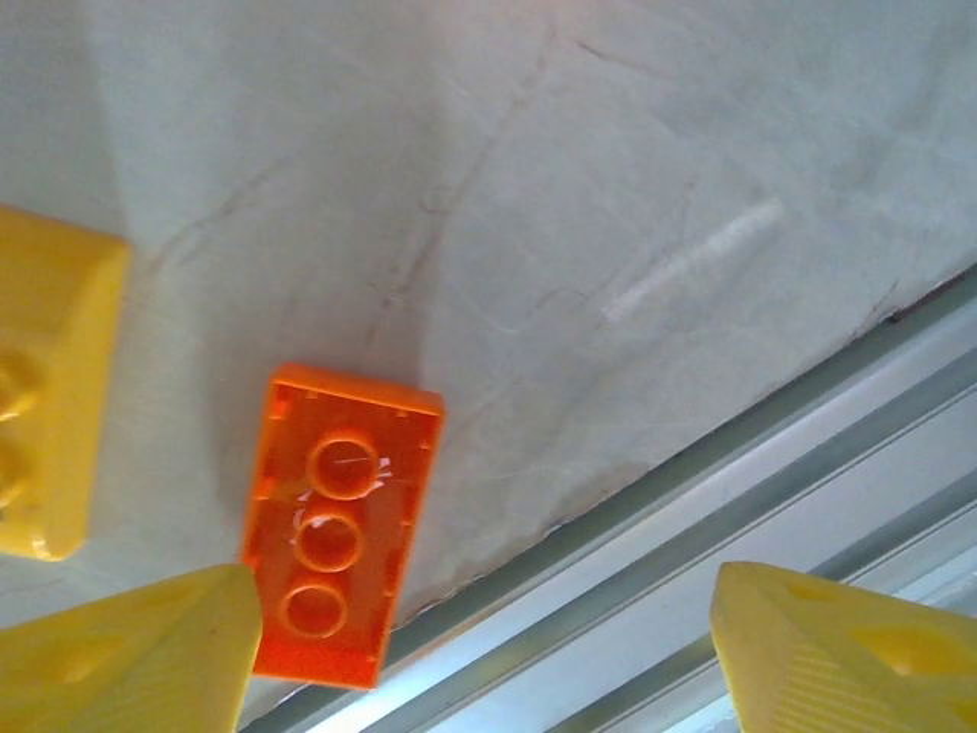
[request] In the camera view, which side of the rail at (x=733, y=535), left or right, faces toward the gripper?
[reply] left
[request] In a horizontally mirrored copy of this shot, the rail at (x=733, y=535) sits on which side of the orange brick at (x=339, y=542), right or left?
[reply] left
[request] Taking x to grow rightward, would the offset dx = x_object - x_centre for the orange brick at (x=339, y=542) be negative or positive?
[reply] negative
